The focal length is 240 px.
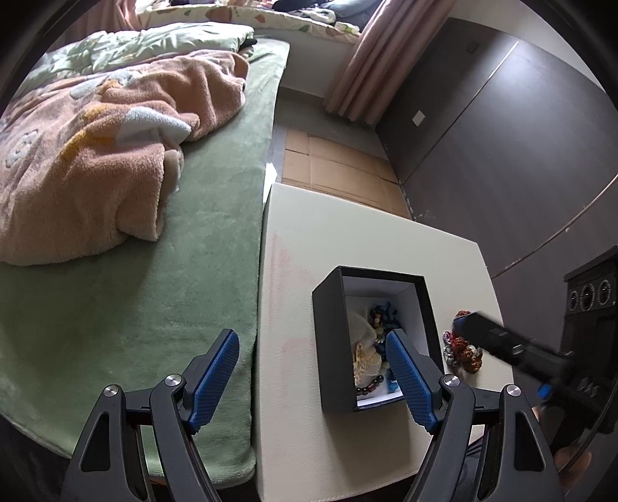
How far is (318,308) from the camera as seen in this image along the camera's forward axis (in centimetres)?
21.7

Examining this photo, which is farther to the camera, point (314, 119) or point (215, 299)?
point (314, 119)

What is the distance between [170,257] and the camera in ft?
0.66

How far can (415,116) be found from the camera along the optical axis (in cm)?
111.8

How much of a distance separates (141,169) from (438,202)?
111.9cm

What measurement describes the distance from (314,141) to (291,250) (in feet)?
3.80

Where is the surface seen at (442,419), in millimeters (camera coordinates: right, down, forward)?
(43, 50, 58)

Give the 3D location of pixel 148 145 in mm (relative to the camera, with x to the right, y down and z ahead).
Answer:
(-164, -124, 175)

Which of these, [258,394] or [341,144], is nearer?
[258,394]

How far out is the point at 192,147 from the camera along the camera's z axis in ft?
0.90

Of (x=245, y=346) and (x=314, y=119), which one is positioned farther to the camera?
(x=314, y=119)

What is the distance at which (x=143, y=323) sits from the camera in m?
0.16

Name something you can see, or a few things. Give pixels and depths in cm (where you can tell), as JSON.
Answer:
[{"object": "open black jewelry box", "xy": [333, 328], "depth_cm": 18.7}, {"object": "dark wall panel", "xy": [502, 134]}, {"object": "cream table", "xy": [294, 246], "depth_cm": 25.6}, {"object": "pink blanket", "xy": [97, 154]}, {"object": "green sheet", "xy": [135, 309], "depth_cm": 16.6}]

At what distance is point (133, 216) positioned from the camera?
6.52 inches

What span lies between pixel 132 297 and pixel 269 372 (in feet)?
0.46

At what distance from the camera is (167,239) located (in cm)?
20.6

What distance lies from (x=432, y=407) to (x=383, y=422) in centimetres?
17.0

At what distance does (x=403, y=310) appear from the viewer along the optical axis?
0.24 metres
